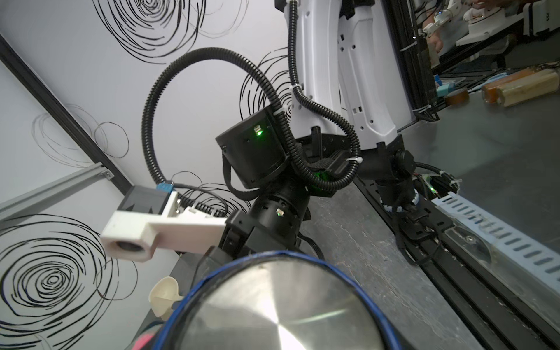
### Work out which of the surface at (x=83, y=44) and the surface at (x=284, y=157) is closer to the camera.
The surface at (x=284, y=157).

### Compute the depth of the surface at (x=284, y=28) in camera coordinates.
22.1 inches.

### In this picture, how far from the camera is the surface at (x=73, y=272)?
20.2 inches.

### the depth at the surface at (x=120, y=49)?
22.8 inches.

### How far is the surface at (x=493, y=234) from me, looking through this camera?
11.2 inches.

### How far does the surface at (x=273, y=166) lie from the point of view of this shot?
7.6 inches.

